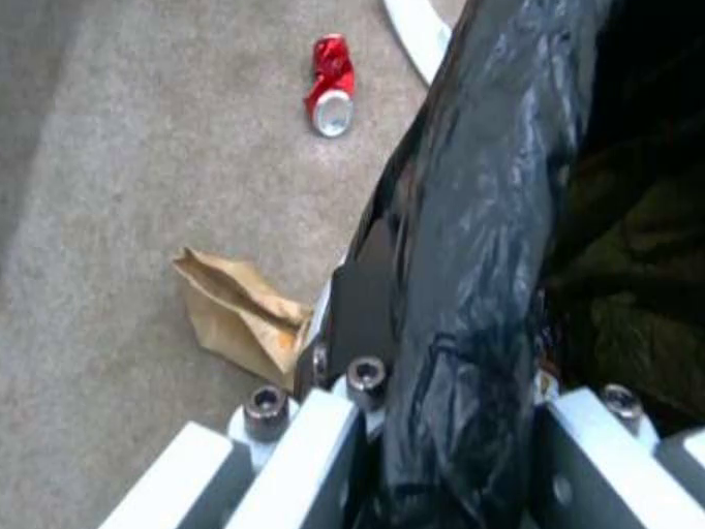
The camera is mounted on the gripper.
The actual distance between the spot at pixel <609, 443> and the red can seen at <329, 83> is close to 64.2 cm.
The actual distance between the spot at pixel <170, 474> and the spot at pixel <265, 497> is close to 1.7 cm.
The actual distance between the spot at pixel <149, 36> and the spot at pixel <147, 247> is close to 27.6 cm.
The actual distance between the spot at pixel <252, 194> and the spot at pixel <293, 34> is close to 24.3 cm.
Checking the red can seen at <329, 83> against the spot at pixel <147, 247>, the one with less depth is the spot at pixel <147, 247>.
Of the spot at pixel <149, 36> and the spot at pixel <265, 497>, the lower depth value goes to the spot at pixel <265, 497>.
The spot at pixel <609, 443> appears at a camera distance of 8.0 cm.
